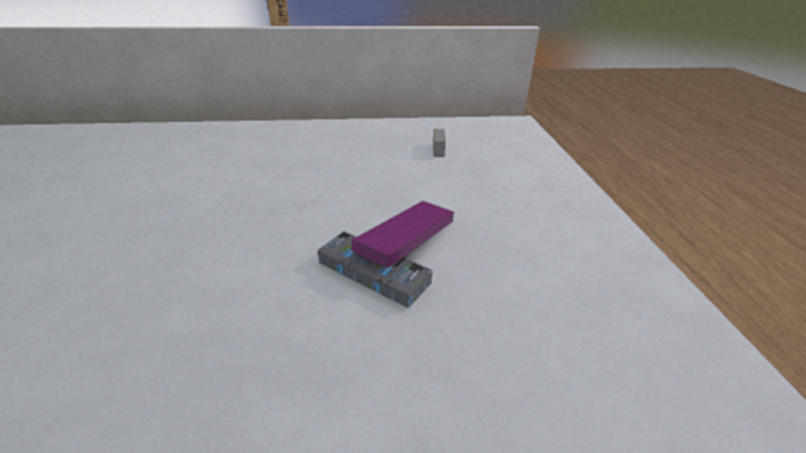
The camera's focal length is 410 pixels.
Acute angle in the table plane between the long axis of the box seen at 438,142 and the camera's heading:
2°
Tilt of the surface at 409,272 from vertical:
90°
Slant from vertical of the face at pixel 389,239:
81°
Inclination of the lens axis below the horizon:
35°
